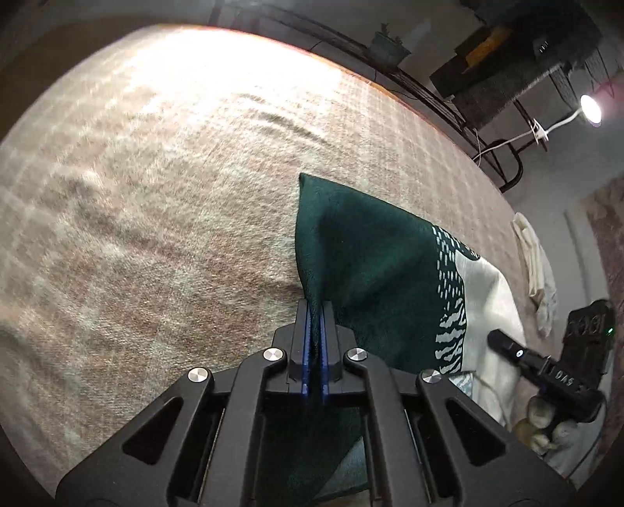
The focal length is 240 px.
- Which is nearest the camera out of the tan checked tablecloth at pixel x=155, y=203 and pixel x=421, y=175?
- The tan checked tablecloth at pixel x=155, y=203
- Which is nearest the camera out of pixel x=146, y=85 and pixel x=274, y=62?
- Pixel x=146, y=85
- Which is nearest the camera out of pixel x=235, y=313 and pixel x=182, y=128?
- Pixel x=235, y=313
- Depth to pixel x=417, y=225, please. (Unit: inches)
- 6.2 in
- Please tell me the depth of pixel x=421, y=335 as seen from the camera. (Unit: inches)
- 5.4 in
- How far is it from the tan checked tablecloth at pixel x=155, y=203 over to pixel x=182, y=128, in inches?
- 2.7 in
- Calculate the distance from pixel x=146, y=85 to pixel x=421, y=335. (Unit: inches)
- 12.4 in
